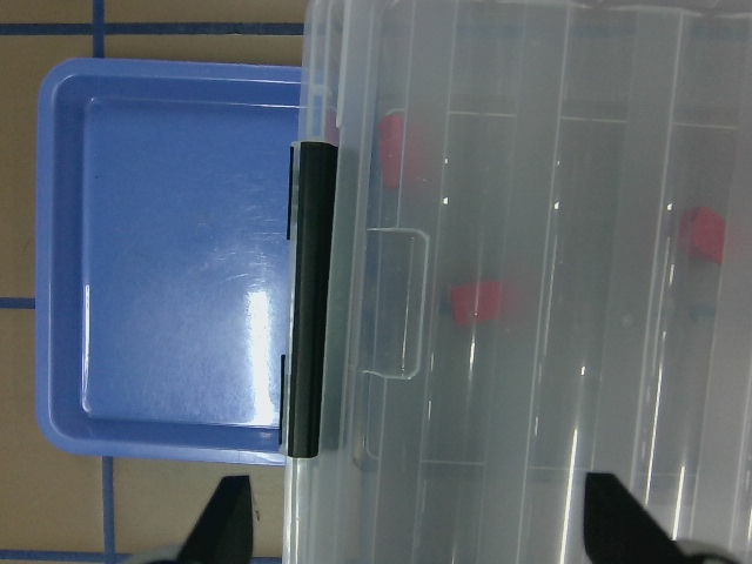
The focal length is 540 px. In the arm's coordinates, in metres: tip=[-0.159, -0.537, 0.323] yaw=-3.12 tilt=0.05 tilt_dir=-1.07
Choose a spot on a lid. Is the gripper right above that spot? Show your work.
Lid: at (162, 263)
Spot straight below the gripper: (401, 326)
Error right in the picture ≈ -0.209 m
Error up in the picture ≈ 0.057 m
Picture right, in the arm's axes = (cos(yaw), sin(yaw)) = (cos(-3.12), sin(-3.12)) = (-1.000, -0.022)
Picture up, in the arm's axes = (-sin(yaw), cos(yaw)) = (0.022, -1.000)
Move = error right × picture right + error up × picture up = -0.209 × (-1.000, -0.022) + 0.057 × (0.022, -1.000) = (0.210, -0.052) m
Goal = tip + move = (-0.159, -0.537) + (0.210, -0.052) = (0.051, -0.589) m
Length of the move = √(0.210² + (-0.052)²) = 0.216 m
Lined up (within 0.02 m)? 0.216 ≥ 0.02, so no
